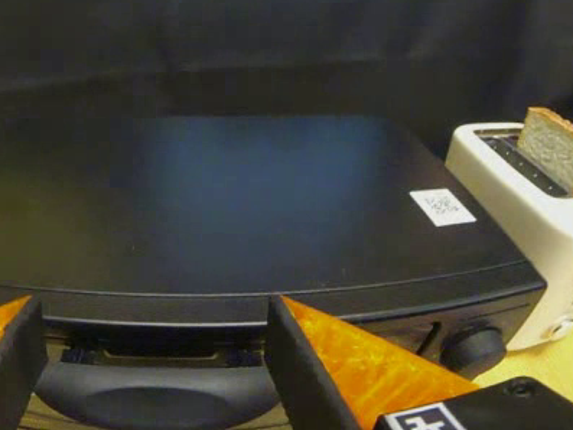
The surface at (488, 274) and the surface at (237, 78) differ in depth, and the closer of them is the surface at (488, 274).
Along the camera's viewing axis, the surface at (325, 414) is 10 cm out.
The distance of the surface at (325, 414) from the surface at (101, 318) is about 11 cm.
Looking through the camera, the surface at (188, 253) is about 21 cm away.
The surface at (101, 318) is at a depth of 17 cm.
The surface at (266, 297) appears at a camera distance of 19 cm.
